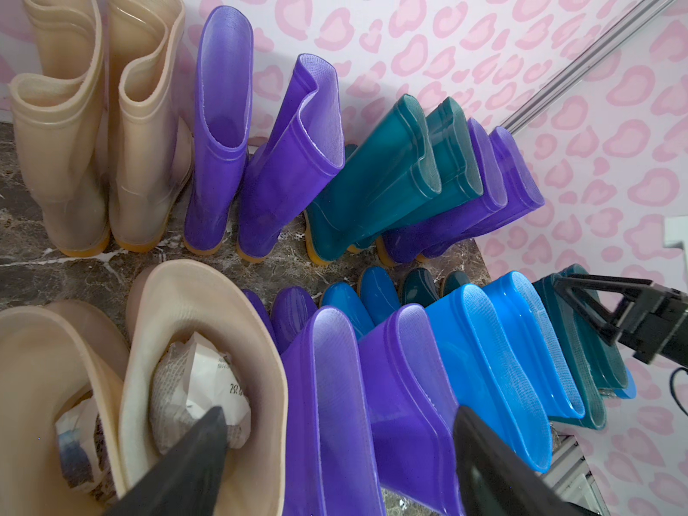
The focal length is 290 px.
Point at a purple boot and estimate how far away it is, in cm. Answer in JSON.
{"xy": [300, 158], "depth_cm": 28.8}
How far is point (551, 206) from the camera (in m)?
0.74
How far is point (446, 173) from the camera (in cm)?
41.2
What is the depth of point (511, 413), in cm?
25.5
